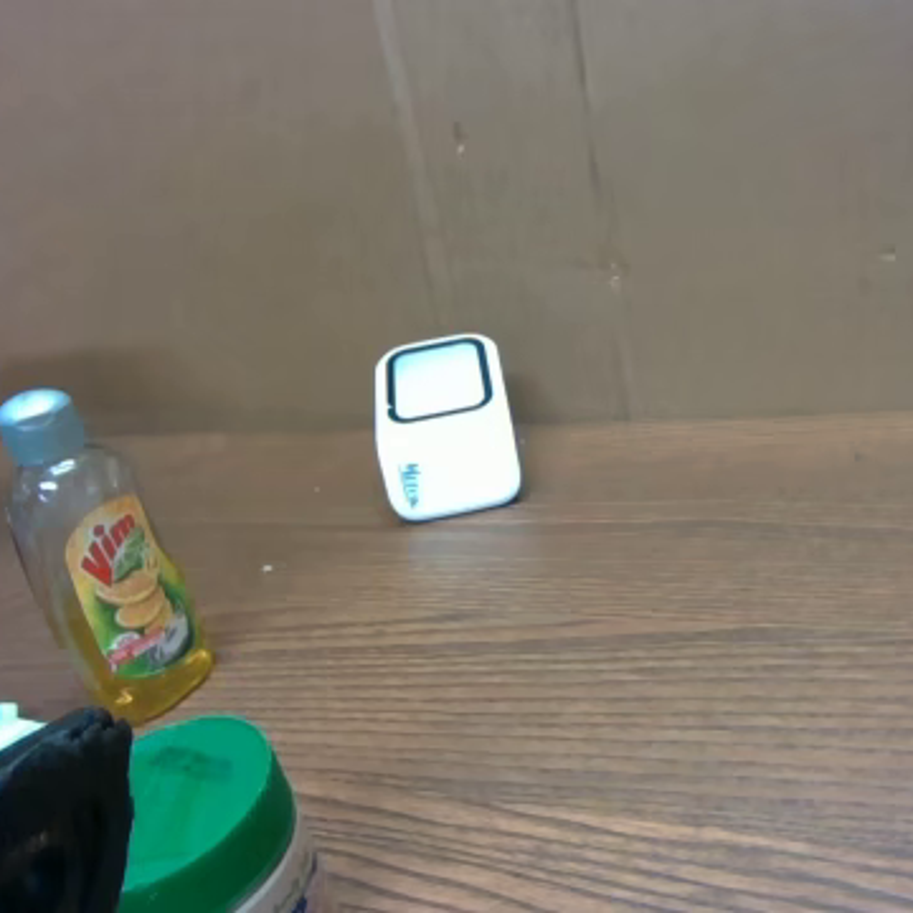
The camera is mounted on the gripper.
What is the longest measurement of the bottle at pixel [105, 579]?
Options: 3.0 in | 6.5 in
6.5 in

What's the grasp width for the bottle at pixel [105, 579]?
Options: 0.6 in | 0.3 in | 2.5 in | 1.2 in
2.5 in

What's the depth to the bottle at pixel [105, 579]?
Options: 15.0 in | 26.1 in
15.0 in

